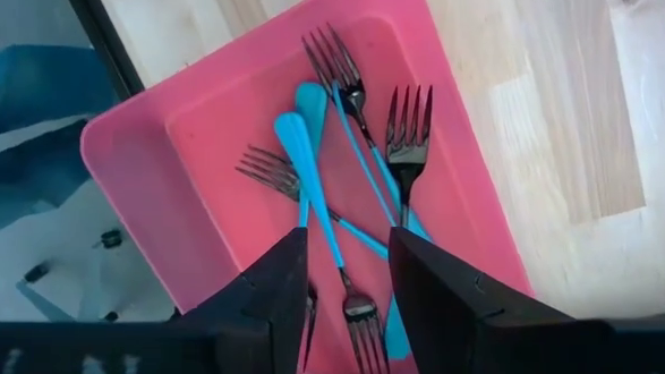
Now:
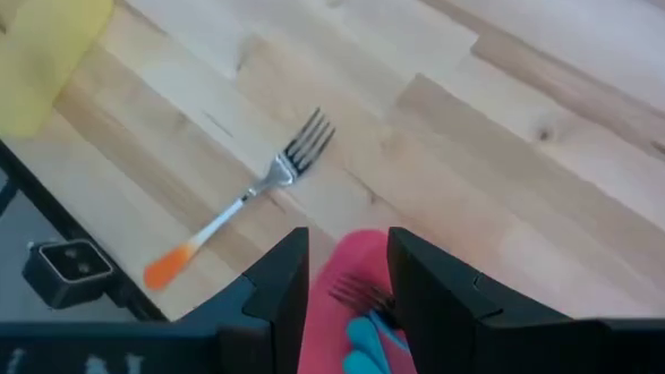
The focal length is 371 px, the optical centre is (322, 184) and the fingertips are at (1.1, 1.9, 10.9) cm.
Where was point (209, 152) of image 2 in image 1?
out of view
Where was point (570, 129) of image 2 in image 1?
[656, 4]
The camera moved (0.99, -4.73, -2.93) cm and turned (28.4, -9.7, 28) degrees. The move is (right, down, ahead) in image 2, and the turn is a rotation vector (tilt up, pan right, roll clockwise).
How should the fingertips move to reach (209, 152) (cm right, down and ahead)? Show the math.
Match in image 1: out of view, so can't triangulate
Depth ≈ 30.7 cm
Right of the camera = (x − centre x) × depth / focal length = (209 − 322) × 30.7 / 371 = -9.4 cm
Down from the camera = (y − centre y) × depth / focal length = (152 − 184) × 30.7 / 371 = -2.6 cm
Offset = (right, down, depth) − fingertips = (-9.4, -2.6, 30.7) − (1.1, 1.9, 10.9) = (-10.5, -4.5, 19.8) cm
Between the fingers? no
